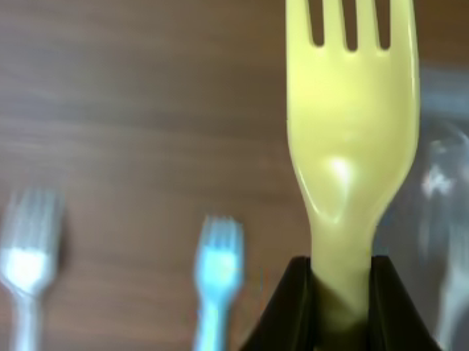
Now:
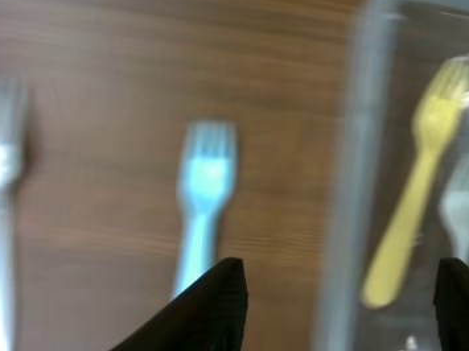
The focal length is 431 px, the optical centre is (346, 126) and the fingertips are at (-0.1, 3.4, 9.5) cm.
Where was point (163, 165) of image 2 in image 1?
[177, 259]
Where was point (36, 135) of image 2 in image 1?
[68, 237]
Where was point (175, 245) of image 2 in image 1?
[190, 333]
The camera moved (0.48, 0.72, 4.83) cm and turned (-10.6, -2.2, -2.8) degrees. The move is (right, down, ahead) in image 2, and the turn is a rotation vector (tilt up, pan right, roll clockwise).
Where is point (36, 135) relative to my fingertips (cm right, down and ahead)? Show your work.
In image 1: (68, 237)
Lens distortion: small
Corrected for the turn = (68, 237) rotated by (10.6, 2.2, 2.8) degrees = (95, 141)
Parallax in x = 95 − 36 = 59 px
Pixels from centre = 95 − 346 = -251 px
Depth = (focal length × move right − pixels from centre × move ahead) / parallax = (431 × 0.48 − (-251) × 4.83) / 59 = (206.88 − (-1212.33)) / 59 = 1419.21 / 59 = 24.1 cm
Right of the camera ≈ -17.6 cm
Down from the camera ≈ 0.5 cm
From the fingertips = (right, down, depth) − fingertips = (-17.6, 0.5, 24.1) − (-0.1, 3.4, 9.5) = (-17.5, -2.9, 14.6) cm
Between the fingers? no
